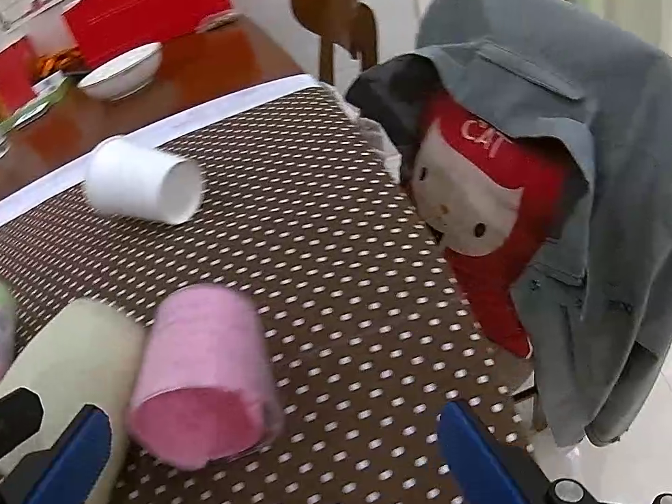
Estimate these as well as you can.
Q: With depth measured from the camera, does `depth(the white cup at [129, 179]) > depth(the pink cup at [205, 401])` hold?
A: Yes
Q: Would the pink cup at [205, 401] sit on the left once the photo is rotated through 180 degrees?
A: No
